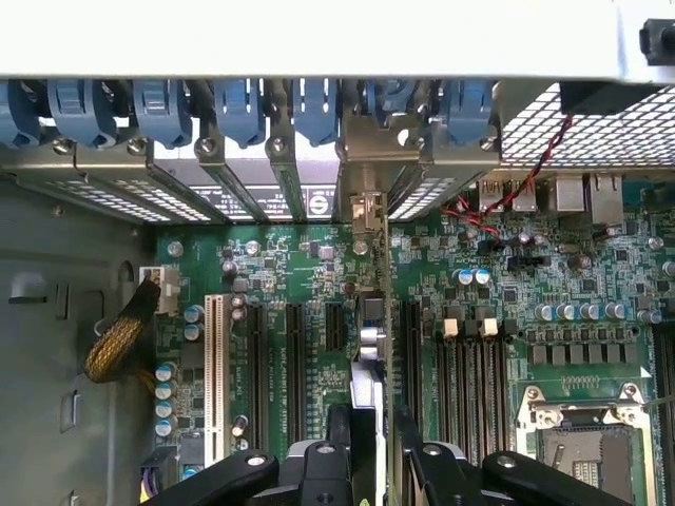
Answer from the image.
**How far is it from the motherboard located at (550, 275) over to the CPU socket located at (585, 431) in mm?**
Approx. 87 mm

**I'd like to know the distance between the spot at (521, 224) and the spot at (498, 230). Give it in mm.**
Approx. 14 mm

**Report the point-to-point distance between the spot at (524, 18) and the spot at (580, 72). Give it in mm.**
Approx. 15 mm

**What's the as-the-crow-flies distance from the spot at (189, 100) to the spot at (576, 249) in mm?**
Approx. 217 mm

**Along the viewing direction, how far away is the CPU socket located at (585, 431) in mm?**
Approx. 224 mm

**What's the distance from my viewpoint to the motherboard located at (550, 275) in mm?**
Approx. 232 mm

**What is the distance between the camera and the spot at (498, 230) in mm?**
Approx. 230 mm

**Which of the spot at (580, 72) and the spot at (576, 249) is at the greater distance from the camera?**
The spot at (576, 249)

